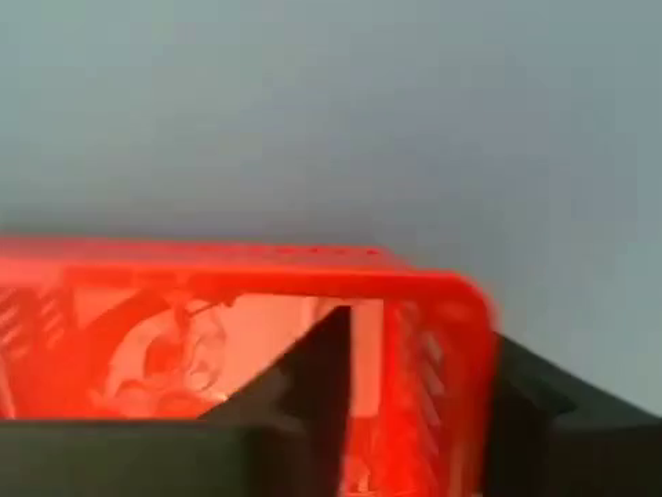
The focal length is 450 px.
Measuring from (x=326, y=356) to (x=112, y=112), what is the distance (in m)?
0.11

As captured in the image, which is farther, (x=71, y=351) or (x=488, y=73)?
(x=71, y=351)

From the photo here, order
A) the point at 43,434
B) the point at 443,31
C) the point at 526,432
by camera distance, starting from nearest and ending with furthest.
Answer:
the point at 43,434 → the point at 526,432 → the point at 443,31

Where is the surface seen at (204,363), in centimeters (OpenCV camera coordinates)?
(-4.3, 4.0, 15.6)

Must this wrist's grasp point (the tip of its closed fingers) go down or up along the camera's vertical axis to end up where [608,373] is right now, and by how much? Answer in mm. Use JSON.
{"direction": "down", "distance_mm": 25}

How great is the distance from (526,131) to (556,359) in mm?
82

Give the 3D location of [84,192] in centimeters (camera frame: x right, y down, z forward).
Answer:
(-7.9, -1.8, 14.7)

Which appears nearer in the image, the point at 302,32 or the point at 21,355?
the point at 302,32

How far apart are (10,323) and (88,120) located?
0.07 m

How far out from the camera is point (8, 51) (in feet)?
0.44

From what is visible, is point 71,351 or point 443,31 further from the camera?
point 71,351

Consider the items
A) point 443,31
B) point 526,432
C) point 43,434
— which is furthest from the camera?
point 443,31

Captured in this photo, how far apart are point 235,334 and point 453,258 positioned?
77 mm

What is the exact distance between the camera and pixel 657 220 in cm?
13.9

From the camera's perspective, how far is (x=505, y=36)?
126 mm

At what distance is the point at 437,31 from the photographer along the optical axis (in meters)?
0.13

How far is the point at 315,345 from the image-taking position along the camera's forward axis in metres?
0.08

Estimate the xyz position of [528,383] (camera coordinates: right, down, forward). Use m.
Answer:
(0.029, 0.020, 0.065)

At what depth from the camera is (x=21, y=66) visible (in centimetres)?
13.6

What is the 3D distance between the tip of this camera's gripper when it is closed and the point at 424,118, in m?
0.07

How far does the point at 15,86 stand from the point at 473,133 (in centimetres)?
13.8

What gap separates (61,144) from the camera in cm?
14.2

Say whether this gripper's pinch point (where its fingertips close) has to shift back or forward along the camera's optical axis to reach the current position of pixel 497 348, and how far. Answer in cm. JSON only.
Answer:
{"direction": "back", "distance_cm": 3.1}

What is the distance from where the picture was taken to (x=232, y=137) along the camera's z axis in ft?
0.45

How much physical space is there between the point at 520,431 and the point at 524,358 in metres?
0.02

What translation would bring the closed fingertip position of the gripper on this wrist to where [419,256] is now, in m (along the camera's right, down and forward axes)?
(0.014, -0.018, 0.038)

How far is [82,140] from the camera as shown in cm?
14.2
